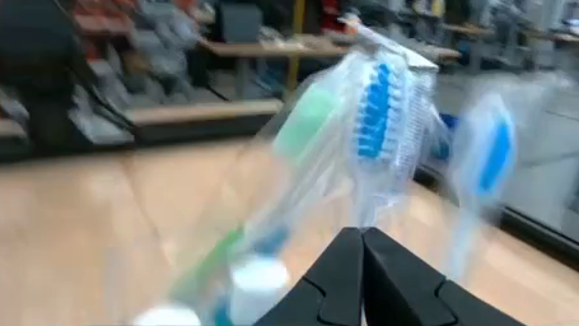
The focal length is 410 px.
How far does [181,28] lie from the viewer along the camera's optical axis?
200.1cm

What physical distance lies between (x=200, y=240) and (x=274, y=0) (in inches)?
102.54

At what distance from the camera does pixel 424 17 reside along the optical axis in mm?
4521

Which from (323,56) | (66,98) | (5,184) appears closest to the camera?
(5,184)

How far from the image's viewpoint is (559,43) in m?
4.380

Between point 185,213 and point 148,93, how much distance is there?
182.2 cm

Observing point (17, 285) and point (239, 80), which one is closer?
point (17, 285)

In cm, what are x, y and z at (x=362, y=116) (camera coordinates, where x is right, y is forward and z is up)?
(2.4, 13.5, 1.5)

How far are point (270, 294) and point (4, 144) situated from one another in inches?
17.36

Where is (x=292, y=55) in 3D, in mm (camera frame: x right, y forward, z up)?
(18, 2182, 566)

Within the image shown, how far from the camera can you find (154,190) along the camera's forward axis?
1.436ft

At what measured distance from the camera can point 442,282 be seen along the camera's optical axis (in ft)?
0.231

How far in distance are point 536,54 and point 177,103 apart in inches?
168.85

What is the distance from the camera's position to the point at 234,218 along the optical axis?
1.293 ft

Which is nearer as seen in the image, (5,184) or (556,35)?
(5,184)

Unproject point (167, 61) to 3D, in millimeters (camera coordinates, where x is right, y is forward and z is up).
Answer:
(-587, 2040, 489)

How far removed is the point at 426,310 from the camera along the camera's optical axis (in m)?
0.061

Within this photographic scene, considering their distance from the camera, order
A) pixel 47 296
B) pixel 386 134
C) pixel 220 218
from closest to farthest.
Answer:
pixel 386 134 → pixel 47 296 → pixel 220 218

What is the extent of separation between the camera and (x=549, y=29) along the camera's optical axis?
4.439m

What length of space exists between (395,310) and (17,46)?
484 mm

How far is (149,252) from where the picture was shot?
13.23 inches

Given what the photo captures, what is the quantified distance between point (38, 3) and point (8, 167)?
0.586ft

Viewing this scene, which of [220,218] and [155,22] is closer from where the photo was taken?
[220,218]
